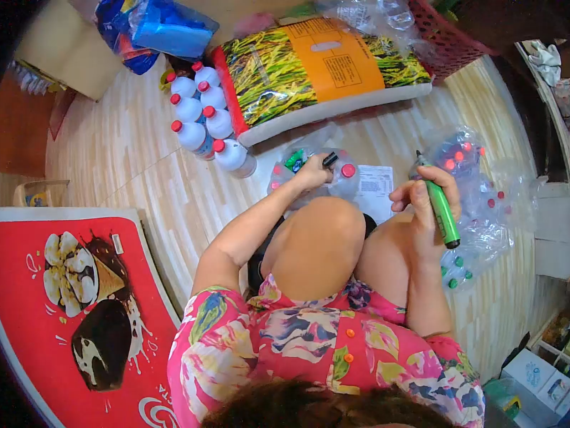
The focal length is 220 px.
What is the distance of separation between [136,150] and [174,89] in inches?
15.78

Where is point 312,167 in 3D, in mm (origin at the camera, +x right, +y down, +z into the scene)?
(57, -98, 451)

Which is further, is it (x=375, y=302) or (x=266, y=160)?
(x=266, y=160)

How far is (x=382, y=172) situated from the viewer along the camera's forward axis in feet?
2.266

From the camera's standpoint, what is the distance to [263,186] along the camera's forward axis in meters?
0.723

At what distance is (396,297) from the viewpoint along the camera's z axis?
1.003 ft

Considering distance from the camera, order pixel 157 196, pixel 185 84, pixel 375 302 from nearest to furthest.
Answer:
pixel 375 302
pixel 185 84
pixel 157 196

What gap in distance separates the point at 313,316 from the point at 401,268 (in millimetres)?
150

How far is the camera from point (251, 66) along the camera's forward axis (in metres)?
0.465

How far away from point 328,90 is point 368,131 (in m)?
0.297

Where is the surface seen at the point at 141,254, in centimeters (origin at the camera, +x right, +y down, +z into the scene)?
(-50.6, 14.0, 63.5)

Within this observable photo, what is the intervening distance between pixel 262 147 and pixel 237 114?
21.2cm

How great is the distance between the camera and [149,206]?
0.770 meters

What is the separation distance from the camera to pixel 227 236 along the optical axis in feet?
1.210

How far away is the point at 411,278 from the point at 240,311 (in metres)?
0.248

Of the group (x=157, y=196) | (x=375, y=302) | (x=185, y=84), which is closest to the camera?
(x=375, y=302)

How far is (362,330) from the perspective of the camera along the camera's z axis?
0.861 ft

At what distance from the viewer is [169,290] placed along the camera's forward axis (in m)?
0.759

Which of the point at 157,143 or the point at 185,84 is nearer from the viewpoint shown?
the point at 185,84

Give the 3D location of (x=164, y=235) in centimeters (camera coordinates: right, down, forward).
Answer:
(-47.9, 8.3, 76.8)

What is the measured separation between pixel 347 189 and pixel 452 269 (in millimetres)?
399

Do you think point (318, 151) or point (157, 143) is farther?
point (157, 143)

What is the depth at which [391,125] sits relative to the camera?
68.7cm
